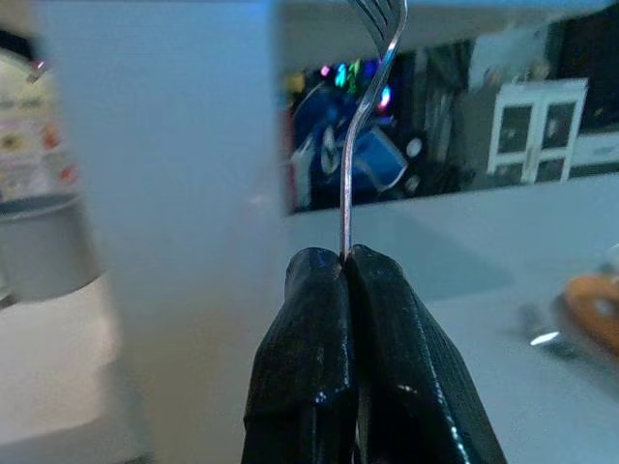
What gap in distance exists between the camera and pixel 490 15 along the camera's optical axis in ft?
0.727

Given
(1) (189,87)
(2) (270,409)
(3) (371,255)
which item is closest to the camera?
(2) (270,409)

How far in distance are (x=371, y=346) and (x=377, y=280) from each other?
1.5cm

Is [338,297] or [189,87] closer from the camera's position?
[338,297]

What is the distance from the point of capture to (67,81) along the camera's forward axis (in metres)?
0.159

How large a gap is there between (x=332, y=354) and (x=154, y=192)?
5.86 inches

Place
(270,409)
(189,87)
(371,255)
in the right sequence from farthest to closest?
(189,87), (371,255), (270,409)

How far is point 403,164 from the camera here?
97.1 cm

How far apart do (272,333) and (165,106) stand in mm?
140

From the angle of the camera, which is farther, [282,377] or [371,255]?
[371,255]

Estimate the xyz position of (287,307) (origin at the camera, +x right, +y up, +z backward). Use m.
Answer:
(-0.005, -0.014, -0.071)

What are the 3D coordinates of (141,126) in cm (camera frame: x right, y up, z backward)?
(-7.5, 4.6, -17.2)

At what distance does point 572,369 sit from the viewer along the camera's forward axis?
0.347m

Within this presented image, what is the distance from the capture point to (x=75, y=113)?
16.4cm

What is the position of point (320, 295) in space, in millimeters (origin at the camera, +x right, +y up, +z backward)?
(1, -11, -71)

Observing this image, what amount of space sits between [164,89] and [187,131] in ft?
0.065

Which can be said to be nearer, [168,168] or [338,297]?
[338,297]

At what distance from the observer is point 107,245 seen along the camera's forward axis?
0.609 ft

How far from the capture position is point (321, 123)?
0.874 metres

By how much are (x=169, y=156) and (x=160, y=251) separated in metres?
0.048

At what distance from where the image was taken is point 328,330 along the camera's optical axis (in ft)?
0.210

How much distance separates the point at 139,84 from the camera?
16.6cm

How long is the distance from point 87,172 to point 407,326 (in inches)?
6.44
